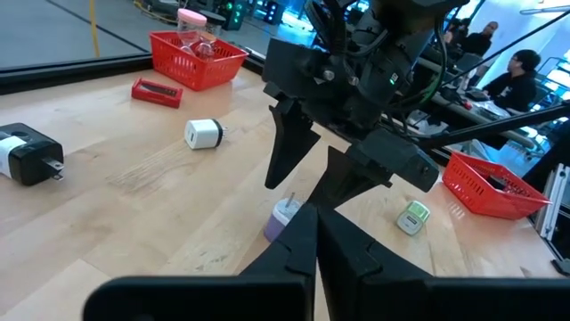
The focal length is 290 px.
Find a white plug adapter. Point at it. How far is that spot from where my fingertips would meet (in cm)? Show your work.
Where the fingertips would meet: at (314, 214), depth ≈ 11.0 cm
White plug adapter: at (205, 130), depth ≈ 32.9 cm
Forward = object depth - fingertip depth = 32.9 - 11.0 = 21.9 cm
Right of the fingertips ≈ -10.4 cm
Down from the fingertips ≈ -5.7 cm
Total distance = √(forward² + right² + down²) = √(21.9² + (-10.4)² + (-5.7)²) = 24.9 cm
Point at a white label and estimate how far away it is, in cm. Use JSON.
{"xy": [12, 142], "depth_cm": 20.8}
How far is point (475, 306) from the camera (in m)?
0.04
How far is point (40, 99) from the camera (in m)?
0.31
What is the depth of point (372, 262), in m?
0.06
